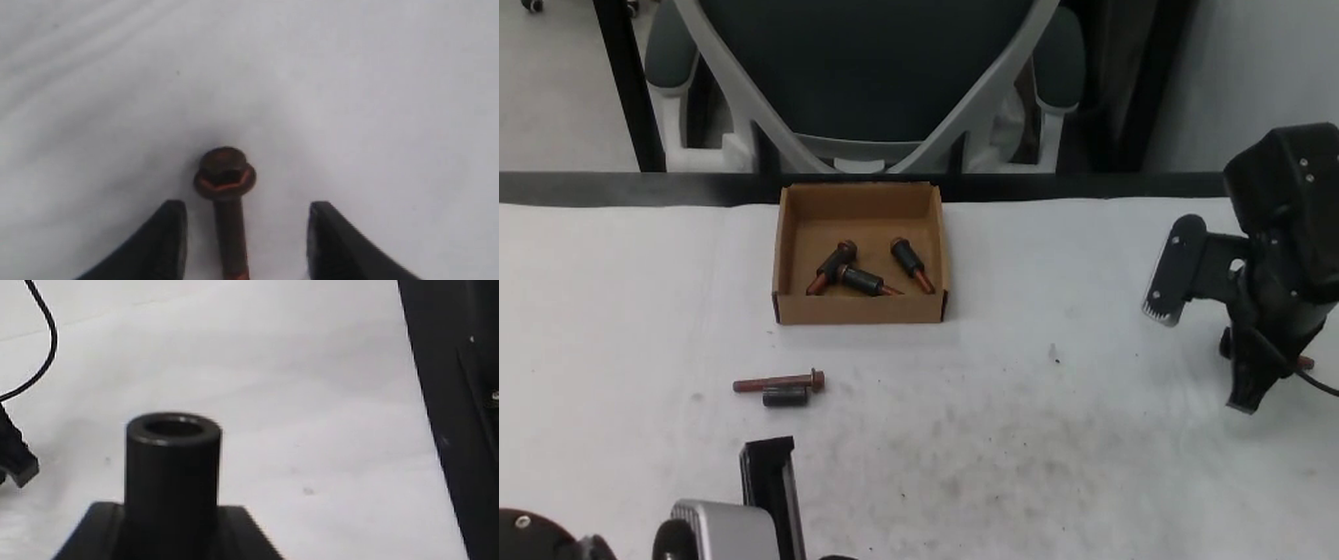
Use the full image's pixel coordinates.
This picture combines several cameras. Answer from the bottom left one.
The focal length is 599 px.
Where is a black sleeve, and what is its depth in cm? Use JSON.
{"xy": [174, 493], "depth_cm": 10.3}
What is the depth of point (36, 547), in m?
0.450
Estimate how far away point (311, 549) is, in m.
0.352
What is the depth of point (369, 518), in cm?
35.4
